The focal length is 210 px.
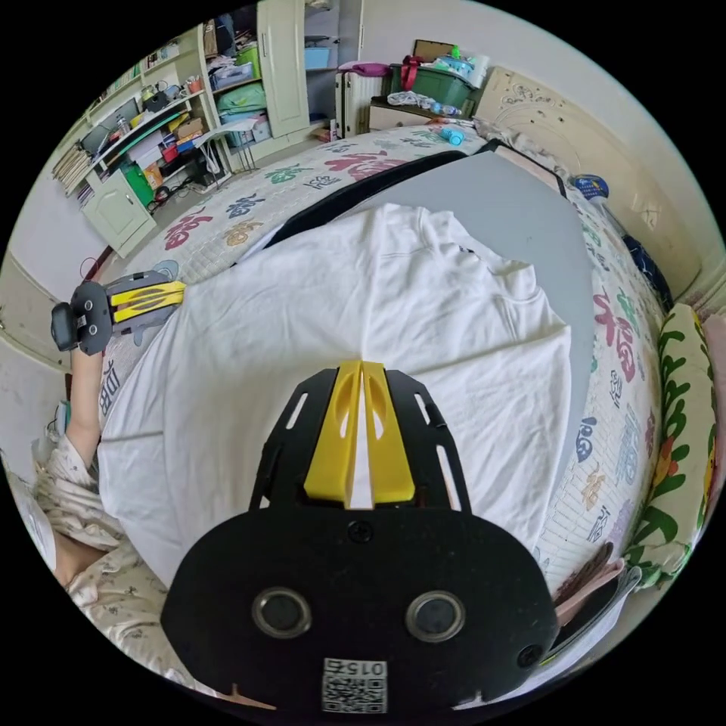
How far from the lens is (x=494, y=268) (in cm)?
29.4

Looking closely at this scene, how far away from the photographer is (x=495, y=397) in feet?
0.776

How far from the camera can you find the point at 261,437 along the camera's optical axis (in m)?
0.221

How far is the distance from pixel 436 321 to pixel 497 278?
14.9 cm

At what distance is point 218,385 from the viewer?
0.785 feet

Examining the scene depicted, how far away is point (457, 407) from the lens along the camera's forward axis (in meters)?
0.234

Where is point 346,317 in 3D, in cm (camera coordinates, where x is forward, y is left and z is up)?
(26.5, 2.0, 6.9)

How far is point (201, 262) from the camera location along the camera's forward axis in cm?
29.8

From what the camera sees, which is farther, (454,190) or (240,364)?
(454,190)

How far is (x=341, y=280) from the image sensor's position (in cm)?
28.1

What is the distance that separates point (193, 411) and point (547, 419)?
47.3 cm

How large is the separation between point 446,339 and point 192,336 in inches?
14.24

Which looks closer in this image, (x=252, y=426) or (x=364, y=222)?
(x=252, y=426)

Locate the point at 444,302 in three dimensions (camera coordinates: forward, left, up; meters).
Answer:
(0.274, -0.114, 0.096)

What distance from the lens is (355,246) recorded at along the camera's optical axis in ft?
0.981

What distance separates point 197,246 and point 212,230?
51mm

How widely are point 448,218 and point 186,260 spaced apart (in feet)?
1.689

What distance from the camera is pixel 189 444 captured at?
0.214m

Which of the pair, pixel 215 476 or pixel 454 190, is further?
pixel 454 190

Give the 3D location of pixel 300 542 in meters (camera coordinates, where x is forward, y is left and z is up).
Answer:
(0.042, 0.016, -0.043)

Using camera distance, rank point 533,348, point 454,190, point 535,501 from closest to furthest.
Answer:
point 535,501
point 533,348
point 454,190

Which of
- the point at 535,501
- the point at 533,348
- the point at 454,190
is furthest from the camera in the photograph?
the point at 454,190

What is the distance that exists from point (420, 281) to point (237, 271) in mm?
283
